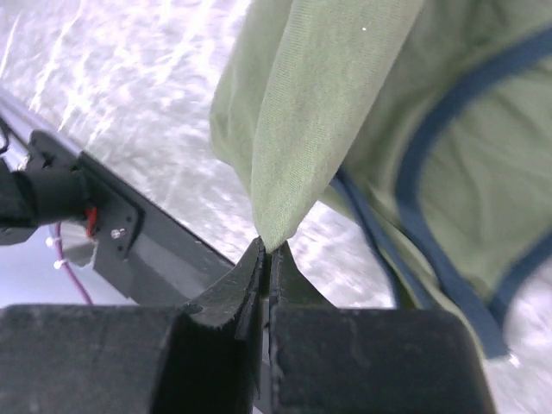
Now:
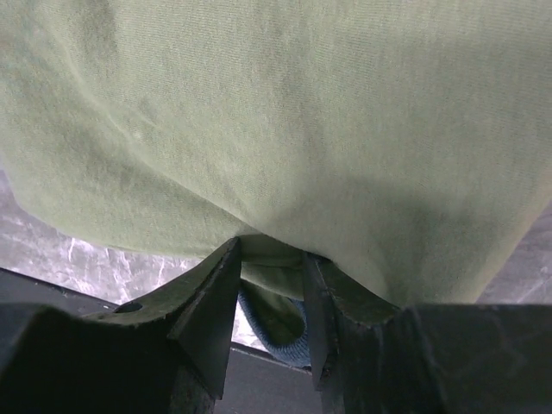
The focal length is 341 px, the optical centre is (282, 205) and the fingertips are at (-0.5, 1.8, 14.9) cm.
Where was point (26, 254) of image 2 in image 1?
[206, 218]
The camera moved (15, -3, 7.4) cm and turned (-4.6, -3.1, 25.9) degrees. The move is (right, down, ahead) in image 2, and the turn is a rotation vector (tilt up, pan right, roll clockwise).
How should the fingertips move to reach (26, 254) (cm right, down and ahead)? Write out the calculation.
Same point in image 1: (206, 218)
Lens distortion: small
With the camera's turn undone = (206, 218) rotated by (4.6, 3.1, -25.9) degrees = (232, 219)
Disparity in x = 232 - 26 = 206 px
Pixels from centre = 232 - 282 = -50 px
Depth = (focal length · move right - pixels from centre · move ahead) / disparity = (341 · 15 - (-50) · 7.4) / 206 = (5115 - (-370)) / 206 = 5485 / 206 = 26.6 cm
Right of the camera ≈ -20.3 cm
Down from the camera ≈ 4.0 cm
From the fingertips = (right, down, depth) - fingertips = (-20.3, 4.0, 26.6) - (-0.5, 1.8, 14.9) = (-19.8, 2.2, 11.7) cm
Would the fingertips close on that exact spot? no
